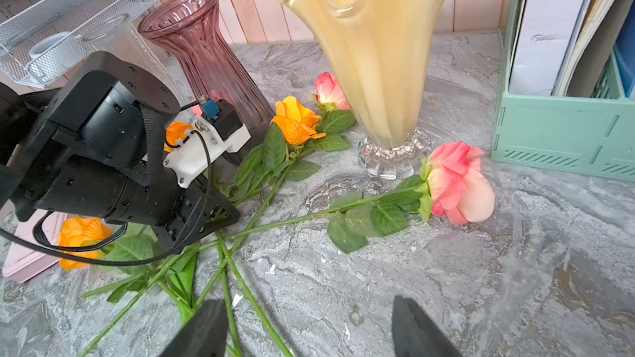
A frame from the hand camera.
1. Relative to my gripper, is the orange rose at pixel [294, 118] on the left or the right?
I'm going with left.
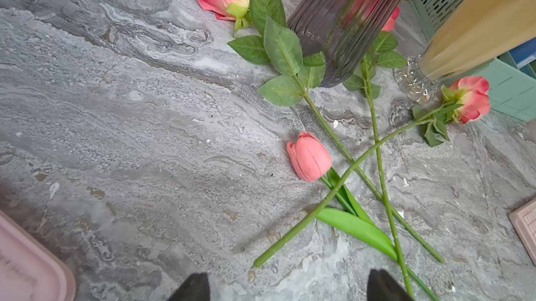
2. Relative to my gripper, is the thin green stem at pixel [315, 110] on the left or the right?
I'm going with right.
